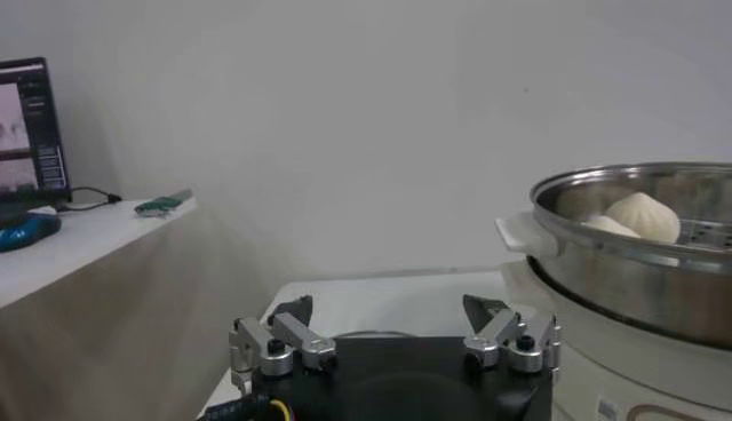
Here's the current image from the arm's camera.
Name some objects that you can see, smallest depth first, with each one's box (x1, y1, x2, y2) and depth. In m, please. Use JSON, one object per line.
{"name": "metal steamer pot", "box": [496, 162, 732, 350], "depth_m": 0.256}
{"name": "white electric cooker", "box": [496, 162, 732, 420], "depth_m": 0.277}
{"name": "white electric cooker", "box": [265, 261, 732, 421], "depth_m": 0.316}
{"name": "white steamed bun", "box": [583, 215, 639, 238], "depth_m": 0.369}
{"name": "white steamed bun", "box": [605, 192, 681, 243], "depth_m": 0.413}
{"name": "blue computer mouse", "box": [0, 210, 62, 253], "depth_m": 0.456}

